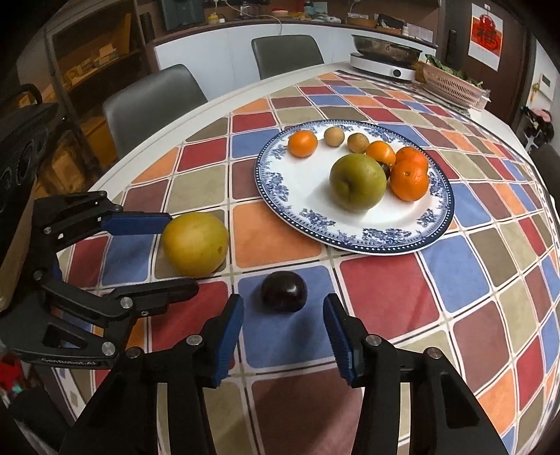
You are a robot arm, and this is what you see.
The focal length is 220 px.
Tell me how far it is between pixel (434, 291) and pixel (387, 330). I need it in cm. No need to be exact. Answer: 6
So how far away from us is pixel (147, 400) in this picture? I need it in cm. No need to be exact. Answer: 5
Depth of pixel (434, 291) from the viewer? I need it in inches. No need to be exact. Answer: 5
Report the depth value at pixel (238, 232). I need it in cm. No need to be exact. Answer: 18
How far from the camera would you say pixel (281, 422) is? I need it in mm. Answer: 100
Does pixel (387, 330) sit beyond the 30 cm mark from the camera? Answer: no
